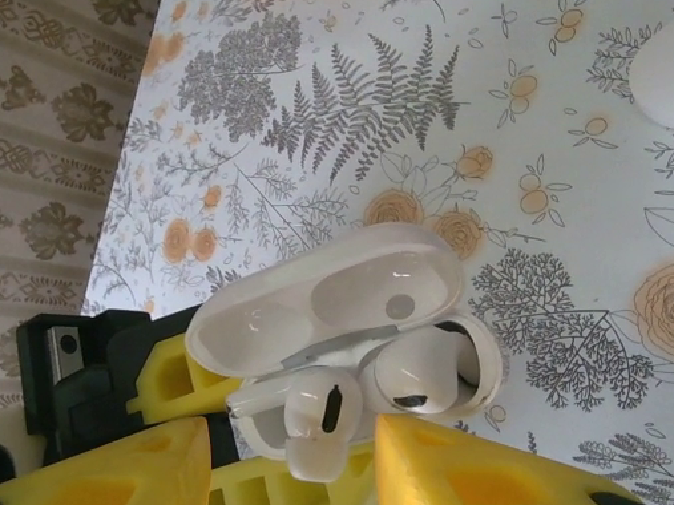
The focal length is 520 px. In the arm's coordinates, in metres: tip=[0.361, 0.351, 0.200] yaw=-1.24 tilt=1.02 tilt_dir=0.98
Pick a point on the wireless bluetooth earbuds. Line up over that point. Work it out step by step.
Wireless bluetooth earbuds: pixel (323, 436)
Going straight down, the gripper lands at: (336, 437)
Offset right in the picture ≈ -0.003 m
Offset up in the picture ≈ 0.000 m
Picture right, in the arm's axes = (cos(yaw), sin(yaw)) = (cos(-1.24), sin(-1.24)) = (0.325, -0.946)
Picture up, in the arm's axes = (-sin(yaw), cos(yaw)) = (0.946, 0.325)
Move = offset right · picture right + offset up · picture up = -0.003 · (0.325, -0.946) + 0.000 · (0.946, 0.325) = (-0.001, 0.003) m
Target = tip + move = (0.361, 0.351) + (-0.001, 0.003) = (0.360, 0.354) m
Length of the move = √((-0.001)² + 0.003²) = 0.003 m
Lined up before moving (within 0.02 m)? 0.003 < 0.02, so yes
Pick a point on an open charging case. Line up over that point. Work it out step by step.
Open charging case: pixel (323, 290)
Going straight down, the gripper lands at: (336, 437)
Offset right in the picture ≈ 0.006 m, ignoring height (the point only appears left of the landing spot because of the viewpoint)
Offset up in the picture ≈ 0.027 m
Picture right, in the arm's axes = (cos(yaw), sin(yaw)) = (cos(-1.24), sin(-1.24)) = (0.325, -0.946)
Picture up, in the arm's axes = (-sin(yaw), cos(yaw)) = (0.946, 0.325)
Move = offset right · picture right + offset up · picture up = 0.006 · (0.325, -0.946) + 0.027 · (0.946, 0.325) = (0.027, 0.003) m
Target = tip + move = (0.361, 0.351) + (0.027, 0.003) = (0.388, 0.354) m
Length of the move = √(0.027² + 0.003²) = 0.027 m
Lined up before moving (within 0.02 m)? 0.027 ≥ 0.02, so no
